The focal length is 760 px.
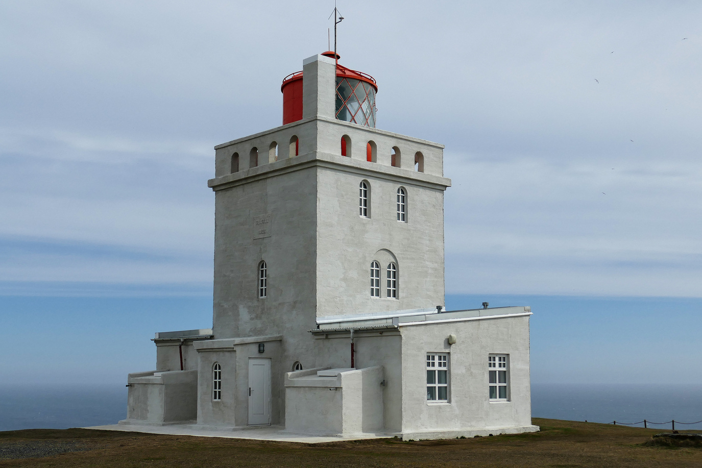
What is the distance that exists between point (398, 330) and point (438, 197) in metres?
8.18

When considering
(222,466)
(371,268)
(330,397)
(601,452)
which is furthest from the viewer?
(371,268)

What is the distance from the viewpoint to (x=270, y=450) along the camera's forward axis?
1790 centimetres

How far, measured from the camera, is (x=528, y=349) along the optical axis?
25.6 metres

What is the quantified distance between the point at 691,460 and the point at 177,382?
17248 millimetres

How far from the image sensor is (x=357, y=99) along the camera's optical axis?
28.1 m

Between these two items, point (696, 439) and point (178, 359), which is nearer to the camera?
point (696, 439)

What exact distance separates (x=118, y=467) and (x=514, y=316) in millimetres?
14430

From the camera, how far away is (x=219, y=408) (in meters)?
24.6

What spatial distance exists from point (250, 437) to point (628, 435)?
11228 mm

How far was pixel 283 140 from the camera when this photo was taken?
2695 cm

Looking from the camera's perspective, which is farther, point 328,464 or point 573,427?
point 573,427

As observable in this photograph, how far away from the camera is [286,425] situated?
22.7m

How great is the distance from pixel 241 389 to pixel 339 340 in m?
3.56

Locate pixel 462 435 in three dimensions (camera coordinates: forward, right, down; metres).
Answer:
(22.83, 3.33, 6.01)

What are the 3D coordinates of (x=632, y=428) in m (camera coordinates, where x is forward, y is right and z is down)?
(26.19, 9.60, 6.64)

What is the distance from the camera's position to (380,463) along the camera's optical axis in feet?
51.7

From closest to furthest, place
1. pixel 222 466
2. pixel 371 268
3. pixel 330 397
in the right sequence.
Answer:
pixel 222 466 → pixel 330 397 → pixel 371 268

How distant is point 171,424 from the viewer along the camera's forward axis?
2638 cm

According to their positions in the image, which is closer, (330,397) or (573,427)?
(330,397)

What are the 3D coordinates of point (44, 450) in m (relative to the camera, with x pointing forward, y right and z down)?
(18.51, -7.46, 5.26)

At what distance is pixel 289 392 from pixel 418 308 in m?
6.64

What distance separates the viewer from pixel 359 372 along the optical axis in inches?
863
